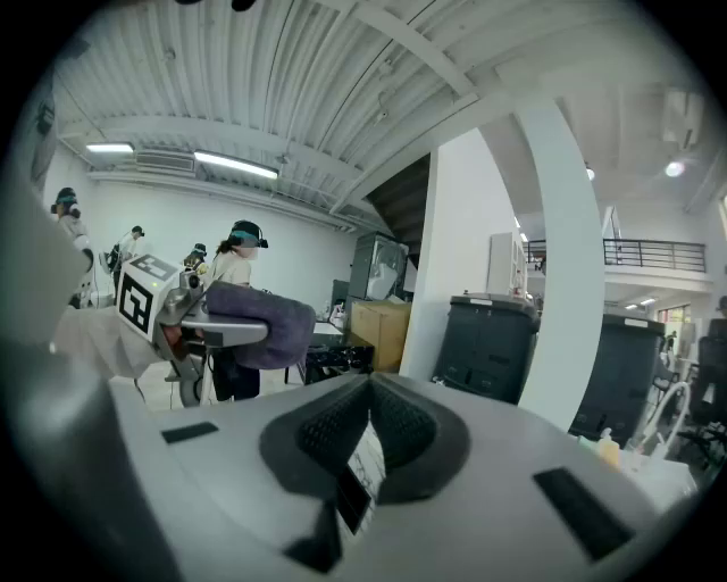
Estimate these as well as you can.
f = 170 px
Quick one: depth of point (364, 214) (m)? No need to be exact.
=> That's 3.07 m.
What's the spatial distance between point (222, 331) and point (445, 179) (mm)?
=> About 1723 mm, straight-line.
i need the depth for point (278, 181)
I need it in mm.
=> Roughly 2442 mm.
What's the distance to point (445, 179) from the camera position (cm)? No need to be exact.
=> About 127 cm.
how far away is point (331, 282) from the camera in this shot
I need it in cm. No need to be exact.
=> About 361 cm.
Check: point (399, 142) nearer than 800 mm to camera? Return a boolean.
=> false
